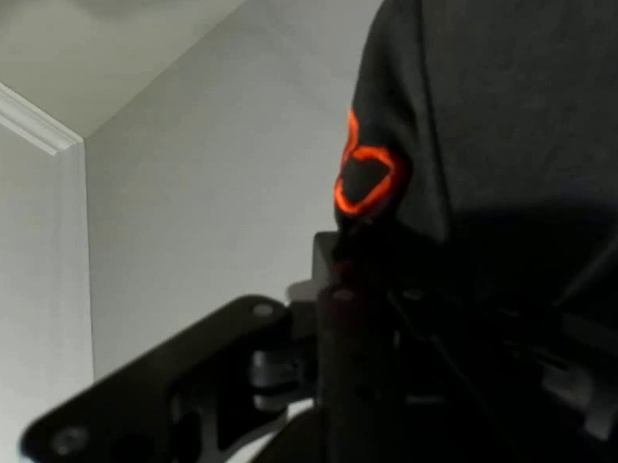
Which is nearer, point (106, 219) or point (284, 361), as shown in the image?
point (284, 361)

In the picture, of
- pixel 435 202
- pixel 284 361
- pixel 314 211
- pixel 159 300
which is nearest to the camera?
pixel 284 361

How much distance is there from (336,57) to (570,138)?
92.4cm

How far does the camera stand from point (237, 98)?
112.7cm

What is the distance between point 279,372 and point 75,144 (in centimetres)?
138.4

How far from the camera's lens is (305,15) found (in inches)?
44.37

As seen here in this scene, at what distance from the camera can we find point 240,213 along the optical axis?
97.9 cm

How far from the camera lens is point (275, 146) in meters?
1.007

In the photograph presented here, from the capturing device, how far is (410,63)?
151 mm

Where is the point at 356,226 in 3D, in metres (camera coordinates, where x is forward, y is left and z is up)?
(0.158, -0.012, 0.001)

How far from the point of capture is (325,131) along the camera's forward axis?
95.6 cm

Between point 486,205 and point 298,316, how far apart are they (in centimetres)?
5.7

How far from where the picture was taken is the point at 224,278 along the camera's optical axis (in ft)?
3.057

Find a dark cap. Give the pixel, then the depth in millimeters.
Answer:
(565, 85), 139 millimeters

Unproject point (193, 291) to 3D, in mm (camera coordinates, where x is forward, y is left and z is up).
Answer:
(956, 194, -101)

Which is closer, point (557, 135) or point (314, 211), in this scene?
point (557, 135)

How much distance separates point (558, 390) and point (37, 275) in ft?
3.612

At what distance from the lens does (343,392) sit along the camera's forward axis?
0.091 metres
